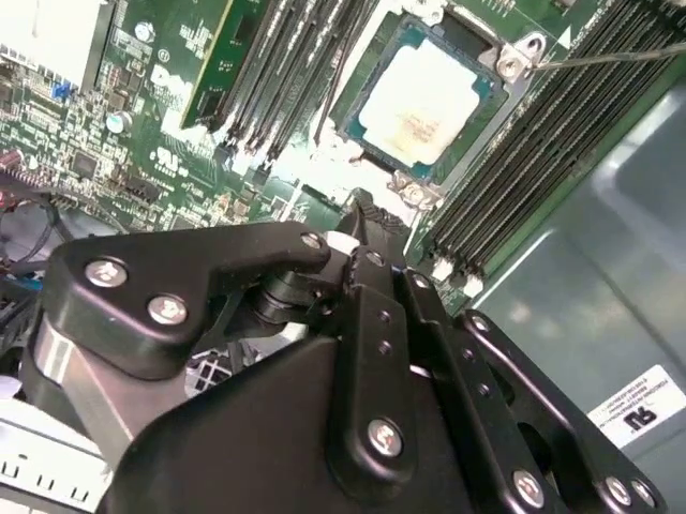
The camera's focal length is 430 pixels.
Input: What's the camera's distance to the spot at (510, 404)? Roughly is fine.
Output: roughly 10 cm
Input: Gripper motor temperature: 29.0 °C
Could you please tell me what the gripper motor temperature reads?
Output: 29.0 °C
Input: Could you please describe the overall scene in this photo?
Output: A black robotic gripper with several screwed-together links reaches over the inside of an open computer. Beyond it is a green circuit board with an exposed processor and rows of memory slots on either side. A grey metal panel with a white label is visible on the right.
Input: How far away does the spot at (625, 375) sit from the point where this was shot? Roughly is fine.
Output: roughly 15 cm
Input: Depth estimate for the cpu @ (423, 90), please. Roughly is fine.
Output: roughly 18 cm
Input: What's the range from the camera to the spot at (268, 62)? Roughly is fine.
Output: roughly 19 cm
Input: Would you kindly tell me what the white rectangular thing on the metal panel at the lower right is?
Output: A printed label
